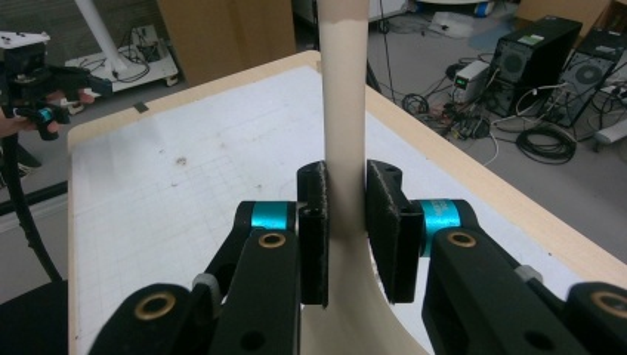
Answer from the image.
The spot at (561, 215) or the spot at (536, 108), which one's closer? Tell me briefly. Closer: the spot at (561, 215)
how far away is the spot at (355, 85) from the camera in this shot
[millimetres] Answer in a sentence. It's 92mm away.
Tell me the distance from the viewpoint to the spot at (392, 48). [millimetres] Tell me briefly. Somewhere near 2216mm.
